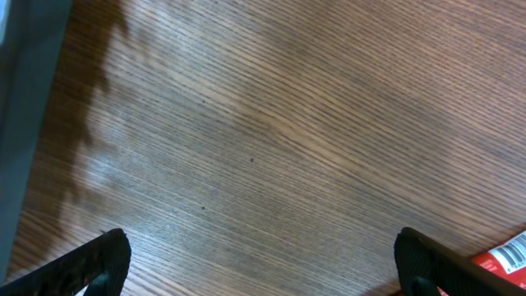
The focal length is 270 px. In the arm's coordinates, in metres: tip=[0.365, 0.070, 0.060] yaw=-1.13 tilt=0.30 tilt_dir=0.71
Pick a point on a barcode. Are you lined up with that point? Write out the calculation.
Barcode: at (508, 253)
Going straight down, the gripper lands at: (272, 183)
Offset right in the image: about 0.140 m
Offset up in the image: about -0.037 m
Image right, in the arm's axes = (cos(yaw), sin(yaw)) = (cos(-1.13), sin(-1.13)) = (0.427, -0.904)
Image up, in the arm's axes = (-sin(yaw), cos(yaw)) = (0.904, 0.427)
Move = offset right * image right + offset up * image up = 0.140 * (0.427, -0.904) + (-0.037) * (0.904, 0.427) = (0.026, -0.142) m
New position = tip + move = (0.365, 0.070) + (0.026, -0.142) = (0.391, -0.072) m
Length of the move = sqrt(0.026^2 + (-0.142)^2) = 0.144 m
Lined up (within 0.02 m)? 0.144 >= 0.02, so no
